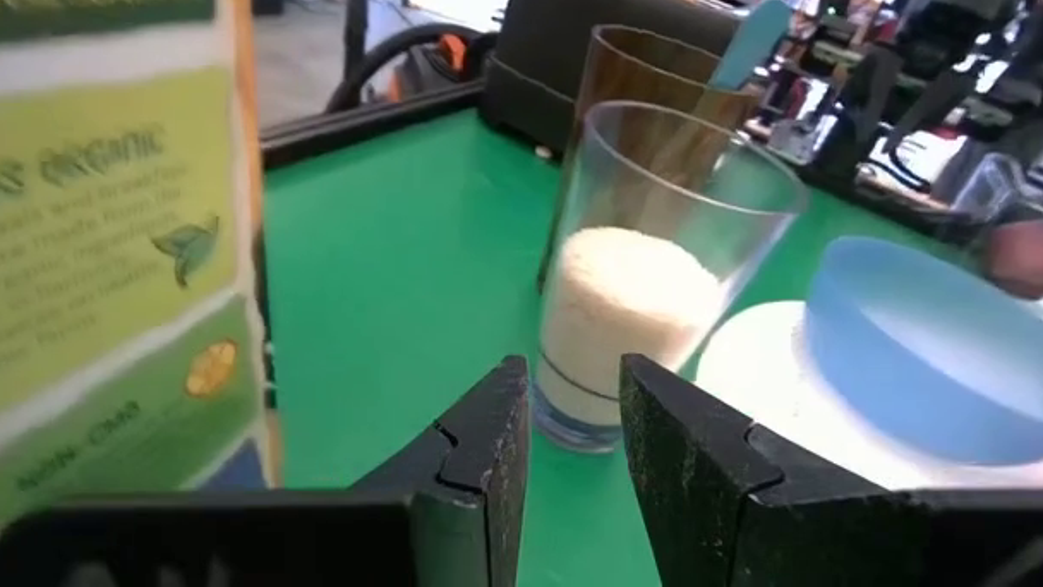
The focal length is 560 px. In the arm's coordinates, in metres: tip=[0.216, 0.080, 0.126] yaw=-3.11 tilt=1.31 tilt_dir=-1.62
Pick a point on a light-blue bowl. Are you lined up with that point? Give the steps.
Light-blue bowl: at (932, 392)
Going straight down, the gripper lands: below the image
Error right in the image ≈ 0.234 m
Error up in the image ≈ 0.125 m
Image right, in the arm's axes = (cos(yaw), sin(yaw)) = (cos(-3.11), sin(-3.11)) = (-1.000, -0.032)
Image up, in the arm's axes = (-sin(yaw), cos(yaw)) = (0.032, -1.000)
Move = error right * image right + error up * image up = 0.234 * (-1.000, -0.032) + 0.125 * (0.032, -1.000) = (-0.230, -0.132) m
Goal = tip + move = (0.216, 0.080) + (-0.230, -0.132) = (-0.014, -0.052) m
Distance to move = sqrt((-0.230)^2 + (-0.132)^2) = 0.265 m
Lined up (within 0.02 m)? 0.265 >= 0.02, so no
